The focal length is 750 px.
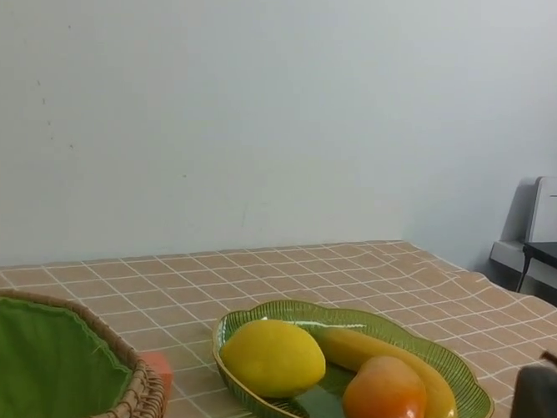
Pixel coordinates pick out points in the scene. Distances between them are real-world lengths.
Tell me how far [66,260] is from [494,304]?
558 mm

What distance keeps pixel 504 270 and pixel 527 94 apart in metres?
0.333

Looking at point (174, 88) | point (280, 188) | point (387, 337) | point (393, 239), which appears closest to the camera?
point (387, 337)

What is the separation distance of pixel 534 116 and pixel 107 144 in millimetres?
805

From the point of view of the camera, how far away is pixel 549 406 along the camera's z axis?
9.8 centimetres

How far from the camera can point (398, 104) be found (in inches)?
43.21

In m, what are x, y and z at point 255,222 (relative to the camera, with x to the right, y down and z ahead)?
(-0.031, 0.018, 1.007)

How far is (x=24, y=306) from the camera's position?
44.9 centimetres

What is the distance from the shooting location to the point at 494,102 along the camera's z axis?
1235mm

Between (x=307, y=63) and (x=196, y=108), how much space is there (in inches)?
6.70

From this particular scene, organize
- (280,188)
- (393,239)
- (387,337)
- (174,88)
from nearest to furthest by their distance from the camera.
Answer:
(387,337) → (174,88) → (280,188) → (393,239)

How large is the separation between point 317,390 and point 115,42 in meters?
0.416

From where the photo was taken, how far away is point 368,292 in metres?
0.957

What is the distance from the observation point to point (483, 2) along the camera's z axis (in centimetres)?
113.2

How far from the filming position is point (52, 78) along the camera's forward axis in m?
0.768

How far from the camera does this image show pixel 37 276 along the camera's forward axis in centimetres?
78.5

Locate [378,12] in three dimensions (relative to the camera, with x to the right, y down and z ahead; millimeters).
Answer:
(133, -261, 1013)

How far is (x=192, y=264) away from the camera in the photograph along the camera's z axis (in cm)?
91.4

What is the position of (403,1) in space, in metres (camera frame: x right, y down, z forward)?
(0.169, -0.282, 1.033)

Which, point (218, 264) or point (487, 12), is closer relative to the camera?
point (218, 264)

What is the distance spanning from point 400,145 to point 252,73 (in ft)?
1.013

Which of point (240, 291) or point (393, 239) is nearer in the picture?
point (240, 291)

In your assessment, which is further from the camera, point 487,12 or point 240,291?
point 487,12
